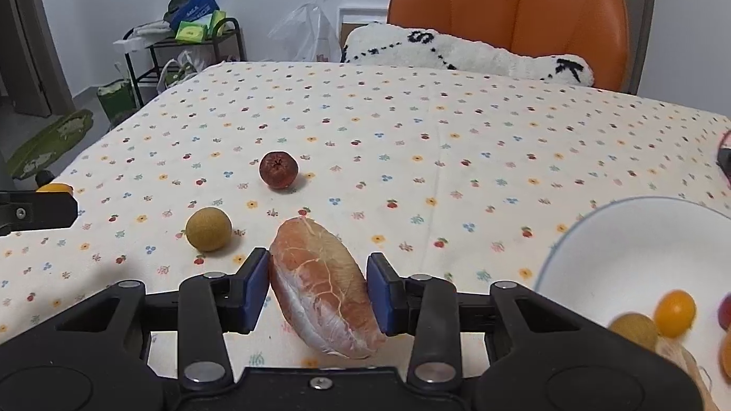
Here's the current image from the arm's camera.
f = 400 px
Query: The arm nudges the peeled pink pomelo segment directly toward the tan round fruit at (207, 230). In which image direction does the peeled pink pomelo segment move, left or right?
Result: Left.
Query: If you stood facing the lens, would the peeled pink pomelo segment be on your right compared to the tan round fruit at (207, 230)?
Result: No.
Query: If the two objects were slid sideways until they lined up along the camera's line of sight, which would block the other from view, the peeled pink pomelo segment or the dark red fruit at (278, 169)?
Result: The peeled pink pomelo segment.
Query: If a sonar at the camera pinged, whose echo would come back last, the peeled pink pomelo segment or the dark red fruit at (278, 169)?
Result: The dark red fruit.
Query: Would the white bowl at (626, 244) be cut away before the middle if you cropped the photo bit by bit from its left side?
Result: No.
